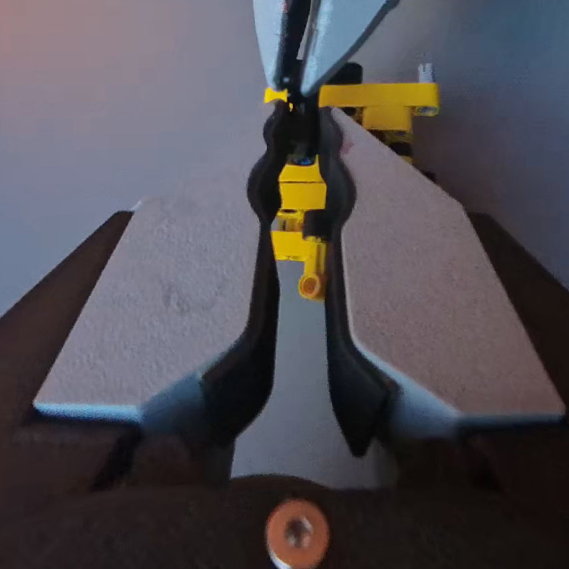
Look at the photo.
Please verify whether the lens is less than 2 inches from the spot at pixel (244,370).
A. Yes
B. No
B

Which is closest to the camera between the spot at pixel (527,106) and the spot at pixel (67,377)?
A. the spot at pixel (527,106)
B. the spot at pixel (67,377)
B

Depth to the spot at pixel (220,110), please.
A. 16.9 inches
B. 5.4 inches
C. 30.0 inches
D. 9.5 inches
D

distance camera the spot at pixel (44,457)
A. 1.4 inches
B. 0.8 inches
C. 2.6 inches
C

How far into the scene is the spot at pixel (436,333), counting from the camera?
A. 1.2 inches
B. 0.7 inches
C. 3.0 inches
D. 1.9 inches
C

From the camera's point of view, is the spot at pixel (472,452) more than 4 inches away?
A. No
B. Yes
A

